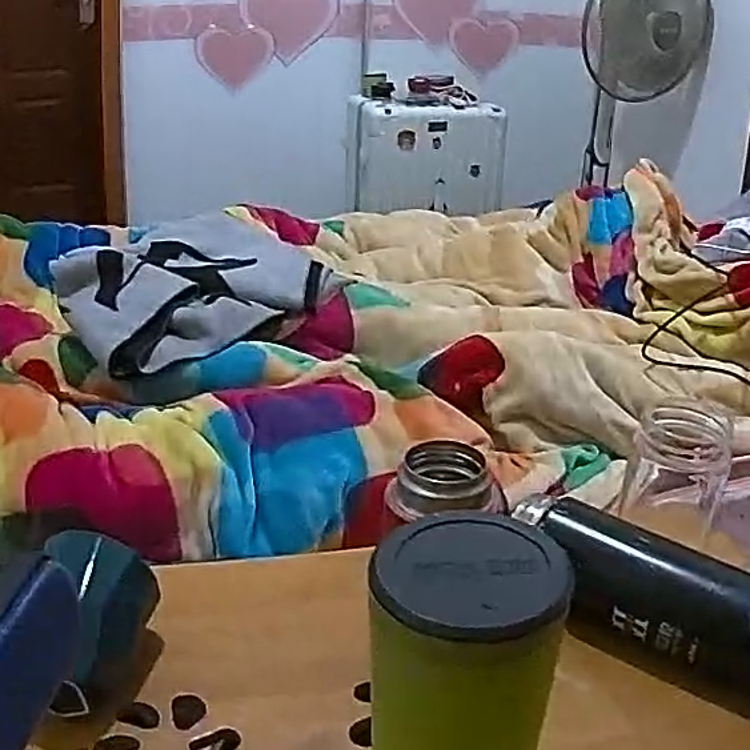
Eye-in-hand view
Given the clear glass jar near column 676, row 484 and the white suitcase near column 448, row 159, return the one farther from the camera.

The white suitcase.

